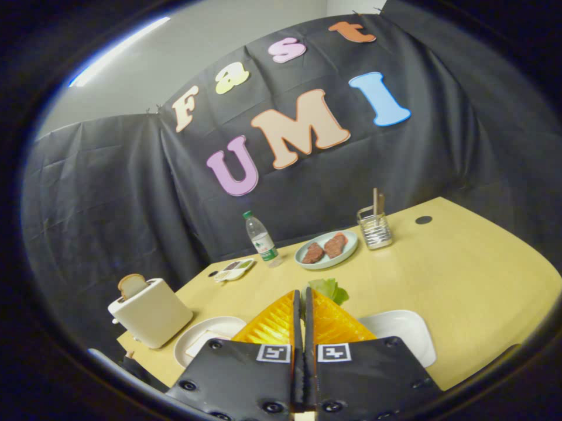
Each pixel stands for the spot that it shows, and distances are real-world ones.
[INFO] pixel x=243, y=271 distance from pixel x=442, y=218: 0.745 meters.
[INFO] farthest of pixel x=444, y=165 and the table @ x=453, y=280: Pixel x=444, y=165.
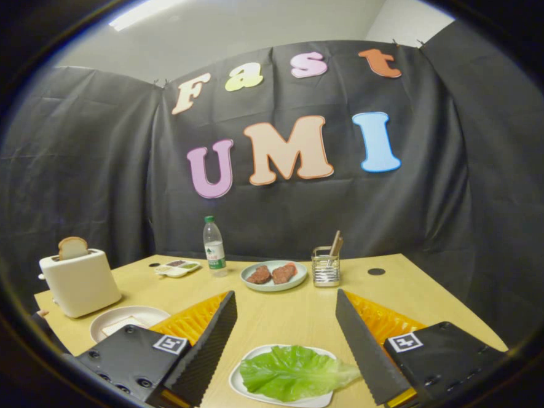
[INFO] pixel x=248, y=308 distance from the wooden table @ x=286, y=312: 0.099 meters.
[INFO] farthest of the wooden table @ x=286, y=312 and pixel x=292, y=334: The wooden table @ x=286, y=312.
